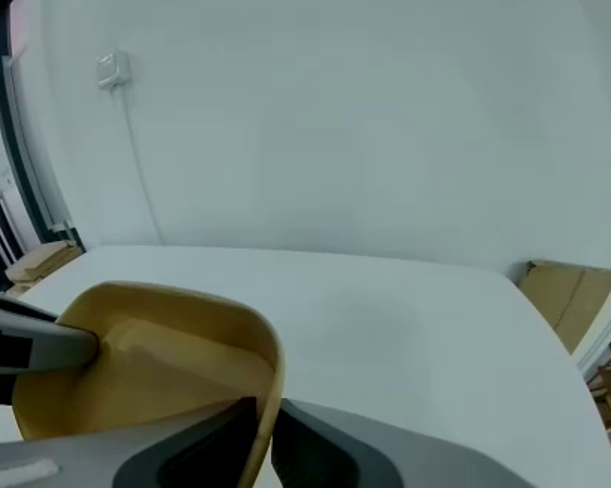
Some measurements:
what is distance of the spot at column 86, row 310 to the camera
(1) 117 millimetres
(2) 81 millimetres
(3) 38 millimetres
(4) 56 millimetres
1

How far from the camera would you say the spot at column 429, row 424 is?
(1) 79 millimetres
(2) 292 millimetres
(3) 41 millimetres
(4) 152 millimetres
4

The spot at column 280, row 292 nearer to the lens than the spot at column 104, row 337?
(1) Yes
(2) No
2

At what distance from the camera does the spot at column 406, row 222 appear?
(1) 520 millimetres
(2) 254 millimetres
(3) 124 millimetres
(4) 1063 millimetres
1

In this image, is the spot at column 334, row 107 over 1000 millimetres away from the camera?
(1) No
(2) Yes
1

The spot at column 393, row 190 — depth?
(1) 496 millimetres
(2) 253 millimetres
1

